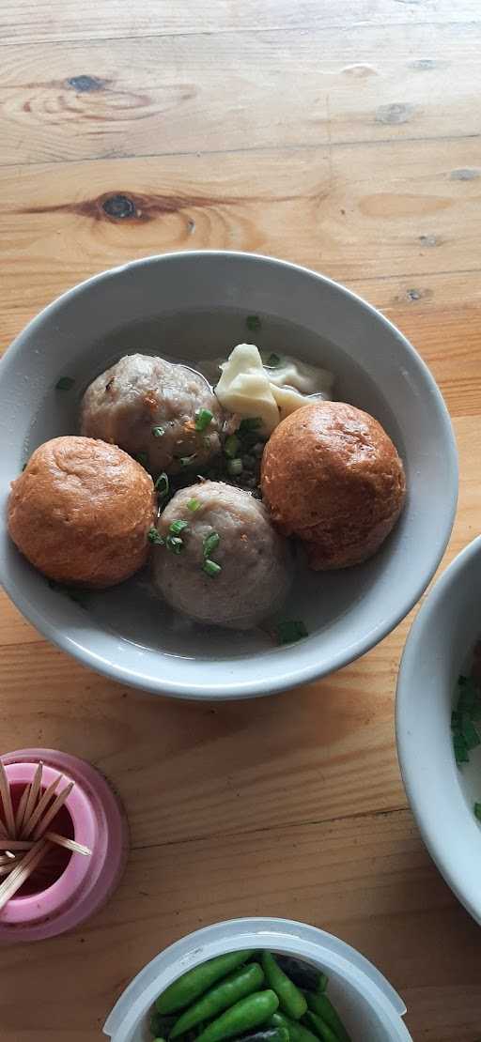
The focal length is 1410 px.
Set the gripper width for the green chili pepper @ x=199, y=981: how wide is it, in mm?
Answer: 10 millimeters or so.
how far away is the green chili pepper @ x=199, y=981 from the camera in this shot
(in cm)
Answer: Around 52.7 centimeters.
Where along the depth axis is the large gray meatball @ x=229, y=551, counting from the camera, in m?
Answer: Depth: 0.536 meters.
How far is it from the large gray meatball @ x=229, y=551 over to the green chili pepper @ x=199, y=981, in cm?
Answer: Best guess: 16.1 centimeters.
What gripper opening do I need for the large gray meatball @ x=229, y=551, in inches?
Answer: About 2.3 inches, judging by the image.
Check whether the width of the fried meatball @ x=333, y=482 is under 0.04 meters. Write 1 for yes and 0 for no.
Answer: 0
